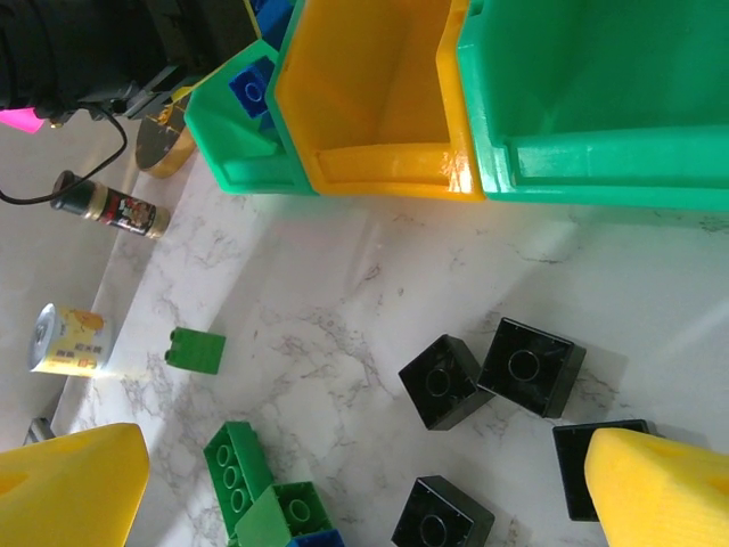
### How much distance lies between the can at (67, 340) and the orange container at (376, 92), point to point?
~0.416 m

### Please give distance of the small bottle at (108, 205) from the spot at (668, 201).
~0.474 m

### Tell me how far into the scene the can at (67, 340) sits, measured from the camera.
~0.476 m

### I'd like to know which is nearer the camera: the small bottle at (108, 205) or the spot at (531, 501).
The spot at (531, 501)

### What distance separates the orange container at (376, 92) from the camera?
~0.303 m

### Checking: how far is the spot at (591, 512) from my camera right now?
~0.154 m

### Compute the depth of the spot at (668, 201) in camera coordinates.
~0.159 m

